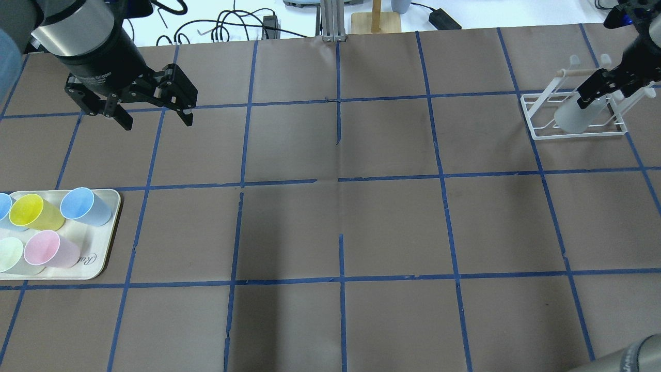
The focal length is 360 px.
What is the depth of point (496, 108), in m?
0.944
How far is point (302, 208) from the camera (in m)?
0.861
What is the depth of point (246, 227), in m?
0.846
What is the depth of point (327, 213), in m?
0.853
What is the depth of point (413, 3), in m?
1.216
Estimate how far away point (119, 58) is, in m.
0.393
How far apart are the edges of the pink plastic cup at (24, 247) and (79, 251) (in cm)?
9.9
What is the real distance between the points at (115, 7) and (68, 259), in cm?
64.9
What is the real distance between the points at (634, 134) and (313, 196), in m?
0.807
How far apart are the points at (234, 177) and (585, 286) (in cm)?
82.0
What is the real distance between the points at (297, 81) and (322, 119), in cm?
14.8
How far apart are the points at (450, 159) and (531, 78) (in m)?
0.347
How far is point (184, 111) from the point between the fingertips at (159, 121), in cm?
6.0
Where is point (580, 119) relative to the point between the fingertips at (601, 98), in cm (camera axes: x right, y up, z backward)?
0.7, -2.7, -7.2
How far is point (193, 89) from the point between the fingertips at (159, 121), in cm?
9.3
